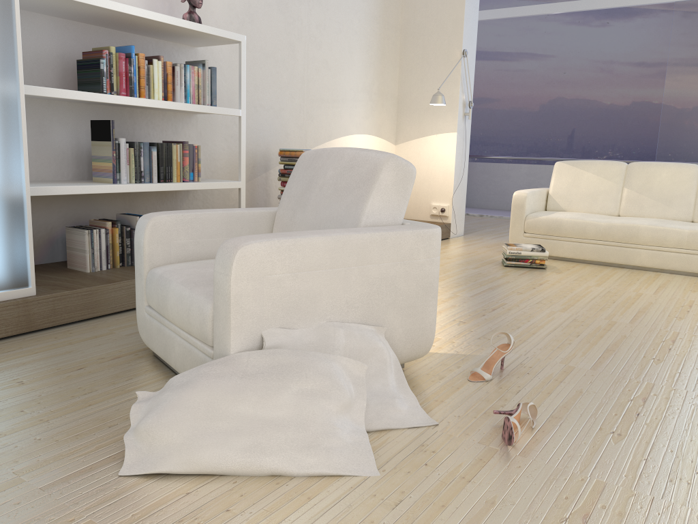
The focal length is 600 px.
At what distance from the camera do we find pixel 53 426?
1814 mm

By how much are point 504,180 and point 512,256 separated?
17.2 ft

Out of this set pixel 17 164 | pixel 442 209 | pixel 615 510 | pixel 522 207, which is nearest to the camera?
pixel 615 510

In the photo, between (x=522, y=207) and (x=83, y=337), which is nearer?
(x=83, y=337)

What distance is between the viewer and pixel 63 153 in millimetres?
3439

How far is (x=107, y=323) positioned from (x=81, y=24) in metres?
1.76

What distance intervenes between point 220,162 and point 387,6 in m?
2.78

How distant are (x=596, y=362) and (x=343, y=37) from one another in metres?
4.02

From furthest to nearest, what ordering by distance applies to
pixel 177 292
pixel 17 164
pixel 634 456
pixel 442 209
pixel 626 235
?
pixel 442 209, pixel 626 235, pixel 17 164, pixel 177 292, pixel 634 456

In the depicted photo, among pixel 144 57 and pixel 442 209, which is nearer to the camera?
pixel 144 57

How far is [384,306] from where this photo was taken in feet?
6.97

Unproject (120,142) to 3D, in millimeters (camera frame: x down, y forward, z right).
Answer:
(-650, 3284, -1239)

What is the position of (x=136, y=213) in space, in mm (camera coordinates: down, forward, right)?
(-315, 3902, -1371)

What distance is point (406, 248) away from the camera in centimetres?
214

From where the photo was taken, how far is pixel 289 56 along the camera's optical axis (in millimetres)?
4936

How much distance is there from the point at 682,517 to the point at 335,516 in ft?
2.74

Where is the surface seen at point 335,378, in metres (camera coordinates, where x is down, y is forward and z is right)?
(0.34, 1.74, -0.04)

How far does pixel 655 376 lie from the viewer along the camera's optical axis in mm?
2422

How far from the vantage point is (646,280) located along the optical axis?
4.44 meters

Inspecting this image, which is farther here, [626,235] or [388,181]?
[626,235]

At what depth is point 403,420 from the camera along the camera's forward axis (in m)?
1.90

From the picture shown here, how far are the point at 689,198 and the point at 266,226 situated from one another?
4.04 m

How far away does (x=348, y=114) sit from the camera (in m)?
5.74
